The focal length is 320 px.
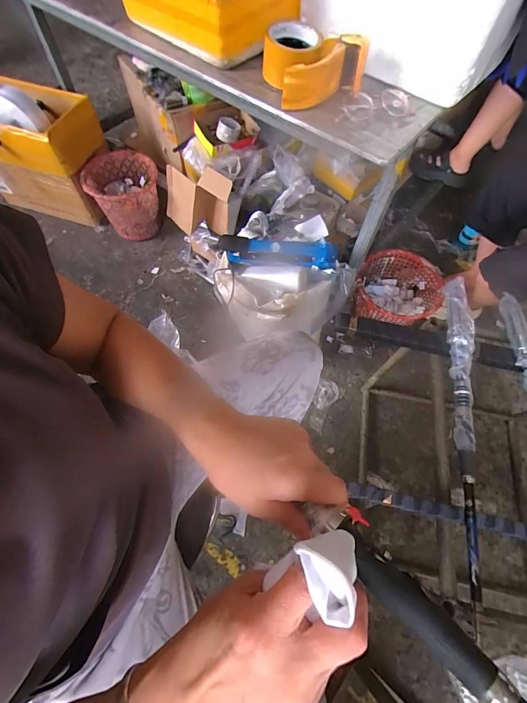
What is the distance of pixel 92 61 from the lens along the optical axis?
5.989 feet

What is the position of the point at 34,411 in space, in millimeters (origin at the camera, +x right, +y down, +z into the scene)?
(-151, 40, 213)

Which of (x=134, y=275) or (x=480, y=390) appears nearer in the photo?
(x=480, y=390)

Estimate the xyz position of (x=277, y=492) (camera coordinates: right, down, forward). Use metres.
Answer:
(0.010, 0.106, 0.240)

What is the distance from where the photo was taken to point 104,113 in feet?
5.844

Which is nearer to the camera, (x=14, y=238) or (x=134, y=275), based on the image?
(x=14, y=238)

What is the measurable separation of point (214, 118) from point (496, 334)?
3.654ft

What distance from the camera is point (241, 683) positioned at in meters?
0.190

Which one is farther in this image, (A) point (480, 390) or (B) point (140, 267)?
(B) point (140, 267)

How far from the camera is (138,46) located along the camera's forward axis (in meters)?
0.590

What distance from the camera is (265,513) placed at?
0.253 m

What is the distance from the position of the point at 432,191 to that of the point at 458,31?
0.647 metres

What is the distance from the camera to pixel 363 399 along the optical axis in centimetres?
111.3

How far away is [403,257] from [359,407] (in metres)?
0.532

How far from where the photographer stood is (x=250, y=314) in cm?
84.5

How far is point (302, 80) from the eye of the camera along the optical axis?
46.6 cm

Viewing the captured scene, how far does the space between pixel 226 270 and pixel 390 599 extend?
791mm

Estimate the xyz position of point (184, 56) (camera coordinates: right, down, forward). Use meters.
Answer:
(-0.138, -0.514, 0.560)

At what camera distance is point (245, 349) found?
540mm

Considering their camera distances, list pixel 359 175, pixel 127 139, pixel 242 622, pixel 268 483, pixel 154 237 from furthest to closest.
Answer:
pixel 127 139
pixel 154 237
pixel 359 175
pixel 268 483
pixel 242 622

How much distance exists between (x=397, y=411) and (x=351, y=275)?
0.521 meters

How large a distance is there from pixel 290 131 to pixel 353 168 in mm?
676

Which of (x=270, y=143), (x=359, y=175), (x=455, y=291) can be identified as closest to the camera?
(x=455, y=291)
